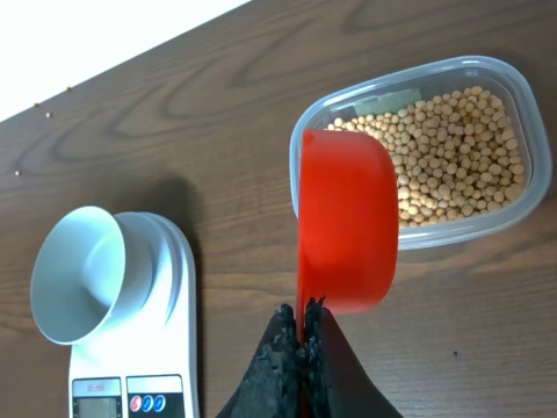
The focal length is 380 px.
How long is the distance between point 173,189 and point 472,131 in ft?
1.002

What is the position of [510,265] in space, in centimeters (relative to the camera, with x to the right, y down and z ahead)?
(16.4, 4.0, 26.0)

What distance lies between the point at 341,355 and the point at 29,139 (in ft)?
2.176

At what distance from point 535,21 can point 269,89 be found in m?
0.242

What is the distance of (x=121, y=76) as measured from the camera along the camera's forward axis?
522 mm

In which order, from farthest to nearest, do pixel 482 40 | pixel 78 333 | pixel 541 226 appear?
pixel 78 333
pixel 482 40
pixel 541 226

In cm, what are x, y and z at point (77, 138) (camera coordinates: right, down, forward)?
(-28.0, -9.8, 53.0)

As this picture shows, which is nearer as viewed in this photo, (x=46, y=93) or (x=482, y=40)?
(x=482, y=40)

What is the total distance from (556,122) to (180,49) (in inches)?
16.40

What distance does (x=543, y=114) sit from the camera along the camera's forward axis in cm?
27.4

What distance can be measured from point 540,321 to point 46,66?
0.630 meters

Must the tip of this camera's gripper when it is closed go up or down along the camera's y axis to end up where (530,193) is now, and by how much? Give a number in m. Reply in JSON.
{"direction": "up", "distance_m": 0.043}

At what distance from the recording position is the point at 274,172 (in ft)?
1.212

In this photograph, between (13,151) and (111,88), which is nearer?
(111,88)

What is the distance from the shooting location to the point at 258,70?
0.414 meters

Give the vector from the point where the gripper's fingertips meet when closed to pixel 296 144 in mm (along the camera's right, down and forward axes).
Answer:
(10, -82, 184)

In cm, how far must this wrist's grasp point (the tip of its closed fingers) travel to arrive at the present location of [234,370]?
26.6

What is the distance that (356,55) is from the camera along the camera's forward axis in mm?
362

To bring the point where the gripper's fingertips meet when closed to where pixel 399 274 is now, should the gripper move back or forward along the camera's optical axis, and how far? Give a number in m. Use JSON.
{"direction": "forward", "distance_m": 0.197}

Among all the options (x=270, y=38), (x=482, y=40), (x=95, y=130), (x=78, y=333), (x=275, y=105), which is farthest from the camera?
(x=95, y=130)

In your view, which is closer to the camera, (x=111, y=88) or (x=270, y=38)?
(x=270, y=38)

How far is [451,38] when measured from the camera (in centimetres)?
32.2

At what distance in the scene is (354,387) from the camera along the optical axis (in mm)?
60

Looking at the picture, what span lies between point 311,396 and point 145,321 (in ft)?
1.048

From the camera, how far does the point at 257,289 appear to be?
1.131 ft

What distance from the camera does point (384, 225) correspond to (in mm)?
104

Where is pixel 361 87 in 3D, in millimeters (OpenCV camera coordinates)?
(59, -87, 266)
